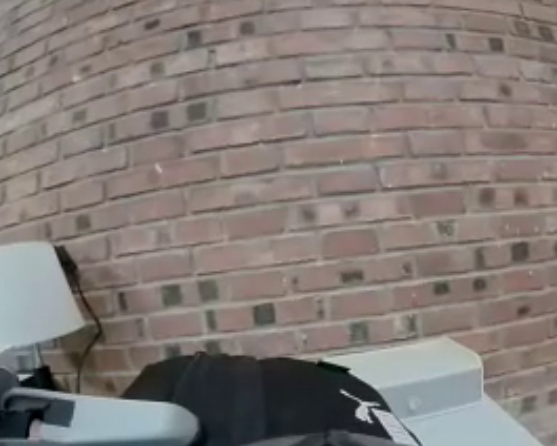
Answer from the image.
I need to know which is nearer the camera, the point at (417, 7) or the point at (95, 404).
The point at (95, 404).

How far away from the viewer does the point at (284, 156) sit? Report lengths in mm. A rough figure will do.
605 mm.

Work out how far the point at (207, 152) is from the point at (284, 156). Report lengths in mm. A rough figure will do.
151 mm.

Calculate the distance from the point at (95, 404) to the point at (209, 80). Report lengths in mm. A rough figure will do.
628 mm.

